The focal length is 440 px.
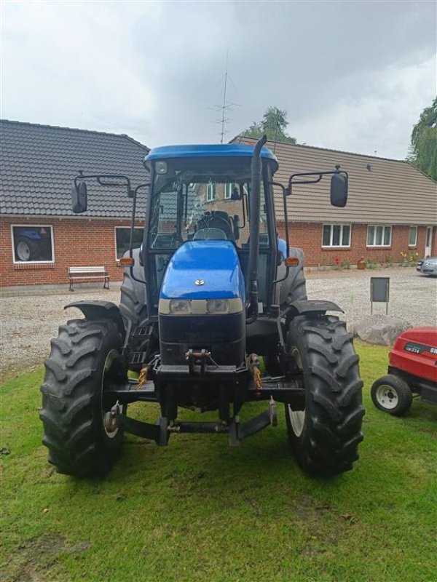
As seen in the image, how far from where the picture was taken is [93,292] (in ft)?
44.5

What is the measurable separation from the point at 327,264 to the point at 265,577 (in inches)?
764

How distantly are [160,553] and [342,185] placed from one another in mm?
3165

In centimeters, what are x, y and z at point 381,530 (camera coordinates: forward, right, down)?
(267, 99, 146)

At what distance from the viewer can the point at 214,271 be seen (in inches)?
120

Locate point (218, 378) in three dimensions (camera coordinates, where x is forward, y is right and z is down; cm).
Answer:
(284, 0, 57)

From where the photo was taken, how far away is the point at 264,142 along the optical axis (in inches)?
114

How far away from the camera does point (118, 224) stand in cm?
1473

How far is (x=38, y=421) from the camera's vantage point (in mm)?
4230

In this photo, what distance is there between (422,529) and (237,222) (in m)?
2.73

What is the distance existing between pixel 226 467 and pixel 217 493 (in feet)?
1.19

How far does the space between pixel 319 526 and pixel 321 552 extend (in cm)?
22

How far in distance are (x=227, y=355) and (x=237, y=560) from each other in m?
1.18

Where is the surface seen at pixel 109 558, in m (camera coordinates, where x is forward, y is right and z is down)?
(2.46, -0.61, 1.51)

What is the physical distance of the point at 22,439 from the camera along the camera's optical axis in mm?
3848

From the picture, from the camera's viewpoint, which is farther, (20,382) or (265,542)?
(20,382)

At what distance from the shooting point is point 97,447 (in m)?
3.06

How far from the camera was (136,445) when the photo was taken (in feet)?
12.5

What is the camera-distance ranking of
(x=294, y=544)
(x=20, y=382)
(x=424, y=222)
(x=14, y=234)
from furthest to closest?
(x=424, y=222), (x=14, y=234), (x=20, y=382), (x=294, y=544)

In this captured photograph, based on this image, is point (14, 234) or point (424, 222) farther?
point (424, 222)

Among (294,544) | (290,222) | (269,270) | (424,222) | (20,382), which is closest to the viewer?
(294,544)

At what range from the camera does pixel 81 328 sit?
3309mm
